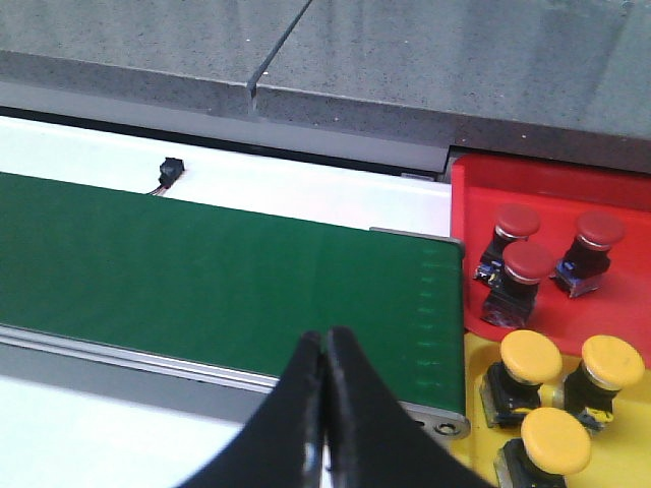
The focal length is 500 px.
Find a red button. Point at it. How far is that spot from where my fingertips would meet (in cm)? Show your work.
Where the fingertips would meet: pixel (335, 369), depth ~ 11.7 cm
Red button: pixel (519, 221), depth ~ 41.9 cm
Forward = object depth - fingertip depth = 41.9 - 11.7 = 30.2 cm
Right of the fingertips ~ 16.1 cm
Down from the fingertips ~ -4.1 cm
Distance = sqrt(forward**2 + right**2 + down**2) = sqrt(30.2**2 + 16.1**2 + (-4.1)**2) = 34.5 cm
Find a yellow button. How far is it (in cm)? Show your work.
Pixel: (556, 441)
Opposite edges: (523, 441), (589, 441)
Apparent span = 589 - 523 = 66 px
Actual span ~ 3.7 cm
Distance = focal length * actual span / apparent span = 500 * 3.7 / 66 = 28.0 cm
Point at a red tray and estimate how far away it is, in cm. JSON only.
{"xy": [561, 190], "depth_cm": 55.7}
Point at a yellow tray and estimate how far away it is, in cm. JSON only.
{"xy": [620, 465], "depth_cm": 34.9}
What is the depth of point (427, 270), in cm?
38.6
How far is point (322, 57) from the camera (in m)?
0.599
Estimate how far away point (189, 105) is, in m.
0.575
